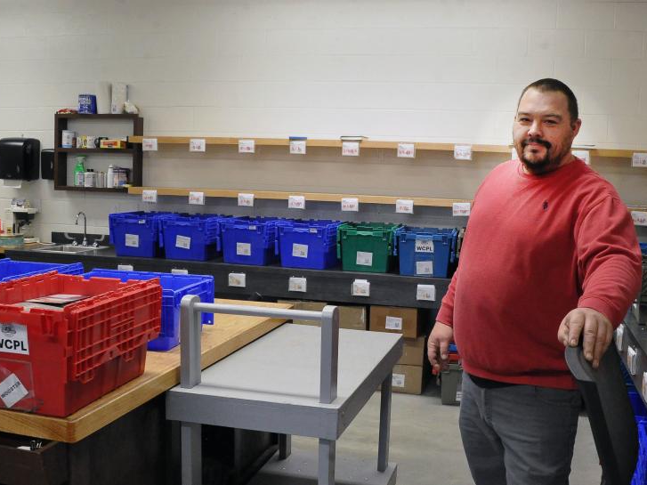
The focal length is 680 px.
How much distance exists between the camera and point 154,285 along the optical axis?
2213mm

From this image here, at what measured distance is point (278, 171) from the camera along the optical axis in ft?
19.0

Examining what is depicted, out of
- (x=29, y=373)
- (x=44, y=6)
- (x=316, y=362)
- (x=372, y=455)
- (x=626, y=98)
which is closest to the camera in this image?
(x=29, y=373)

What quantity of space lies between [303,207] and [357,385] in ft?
10.9

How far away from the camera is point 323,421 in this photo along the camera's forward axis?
2.08 metres

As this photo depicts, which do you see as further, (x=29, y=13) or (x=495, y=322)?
(x=29, y=13)

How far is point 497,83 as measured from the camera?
209 inches

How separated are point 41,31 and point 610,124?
502cm

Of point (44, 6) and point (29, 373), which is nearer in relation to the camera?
point (29, 373)

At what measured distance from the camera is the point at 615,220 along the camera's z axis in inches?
73.1

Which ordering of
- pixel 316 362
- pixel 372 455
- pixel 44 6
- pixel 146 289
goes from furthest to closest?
pixel 44 6 > pixel 372 455 > pixel 316 362 > pixel 146 289

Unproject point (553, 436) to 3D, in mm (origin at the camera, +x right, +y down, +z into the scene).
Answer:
(681, 575, 2013)

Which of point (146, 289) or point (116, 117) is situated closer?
point (146, 289)

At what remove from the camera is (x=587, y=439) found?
13.7 ft

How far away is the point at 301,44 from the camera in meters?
5.66

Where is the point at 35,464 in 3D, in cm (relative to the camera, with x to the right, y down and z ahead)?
(-76, 58, 179)

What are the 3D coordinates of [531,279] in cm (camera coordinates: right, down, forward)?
(62, 11, 201)

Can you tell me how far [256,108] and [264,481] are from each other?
3589 mm

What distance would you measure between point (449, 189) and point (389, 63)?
44.8 inches

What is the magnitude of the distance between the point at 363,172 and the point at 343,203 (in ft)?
1.47

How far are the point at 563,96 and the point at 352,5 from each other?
381cm

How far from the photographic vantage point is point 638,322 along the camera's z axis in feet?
11.9

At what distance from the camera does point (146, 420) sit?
2.26 metres
